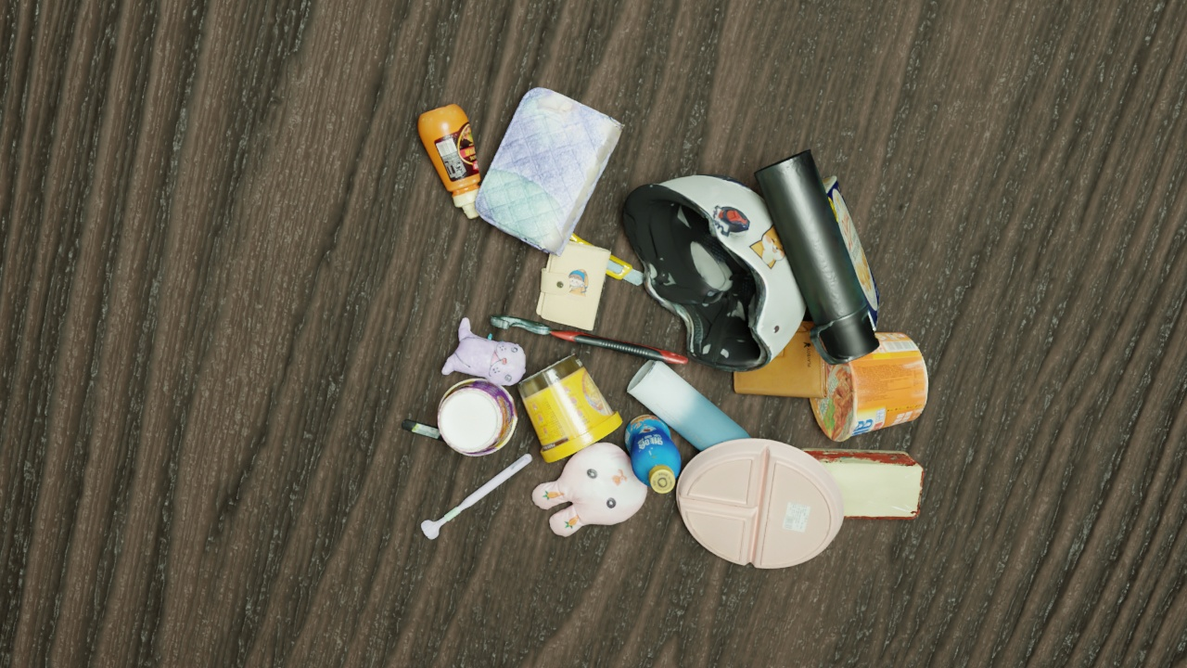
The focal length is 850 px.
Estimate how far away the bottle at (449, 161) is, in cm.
113.1
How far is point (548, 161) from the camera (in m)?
1.081
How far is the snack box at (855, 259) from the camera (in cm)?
109.8
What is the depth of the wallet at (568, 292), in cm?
116.7
